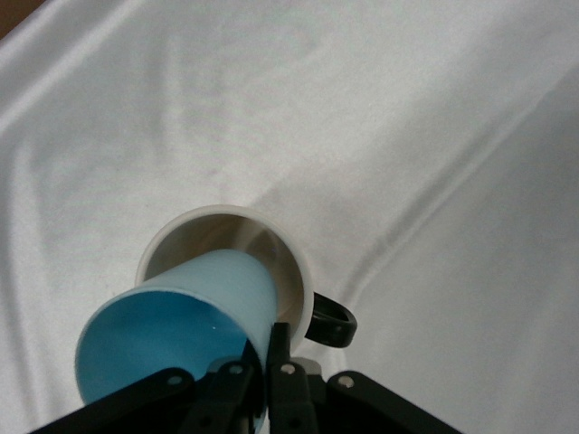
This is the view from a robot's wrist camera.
How far does the blue cup near (x=181, y=334) lie from the point of view of this shot?

19.2 cm or so.

Who's farther from the camera here, pixel (x=55, y=136) or pixel (x=291, y=321)?

Pixel (x=55, y=136) is the more distant one.

what depth is the cloth near (x=407, y=136) at

27.0 cm.

If you measured from the camera, would pixel (x=196, y=347) or pixel (x=510, y=356) be closer?

The closer one is pixel (x=196, y=347).

